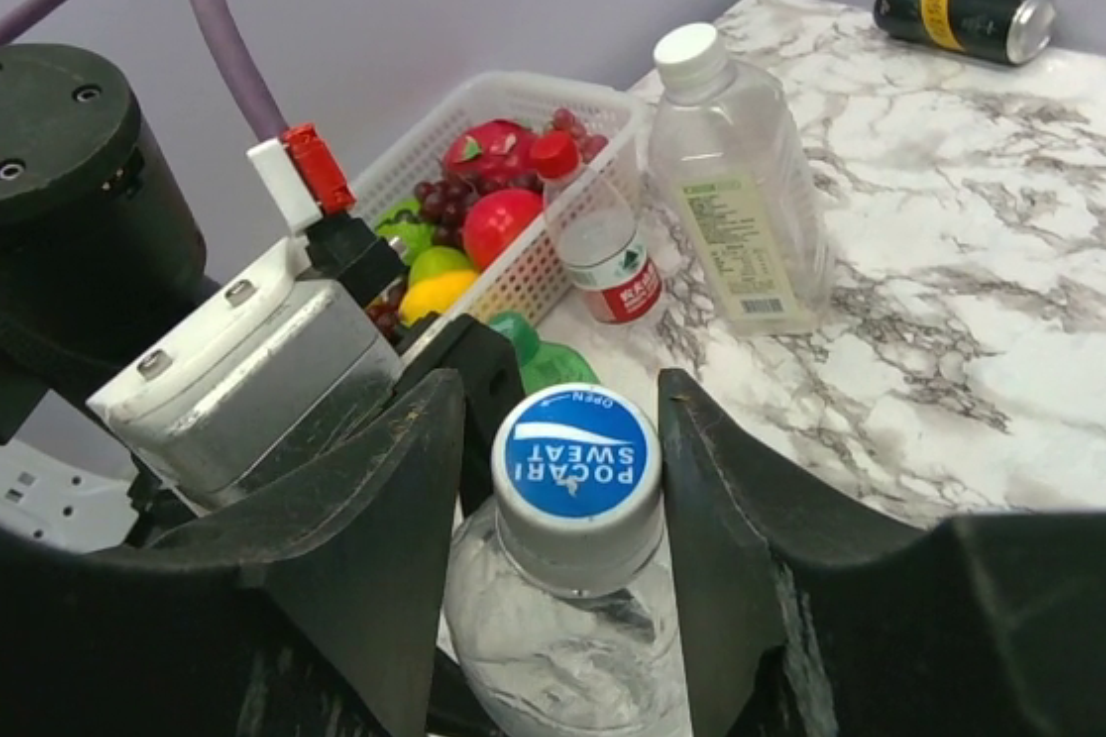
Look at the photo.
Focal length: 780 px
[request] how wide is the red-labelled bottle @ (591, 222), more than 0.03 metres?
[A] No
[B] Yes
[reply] [B]
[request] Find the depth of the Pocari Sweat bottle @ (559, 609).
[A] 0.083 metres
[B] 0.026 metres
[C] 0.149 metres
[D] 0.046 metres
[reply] [C]
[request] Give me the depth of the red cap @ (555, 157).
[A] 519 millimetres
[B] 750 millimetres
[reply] [A]
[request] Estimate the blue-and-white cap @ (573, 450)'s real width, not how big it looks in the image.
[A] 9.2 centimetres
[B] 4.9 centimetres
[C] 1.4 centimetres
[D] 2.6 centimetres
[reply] [D]
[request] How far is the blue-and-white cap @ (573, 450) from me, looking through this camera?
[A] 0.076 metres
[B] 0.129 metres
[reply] [B]
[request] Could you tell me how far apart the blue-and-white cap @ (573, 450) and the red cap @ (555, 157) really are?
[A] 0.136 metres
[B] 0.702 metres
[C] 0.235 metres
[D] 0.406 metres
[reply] [D]
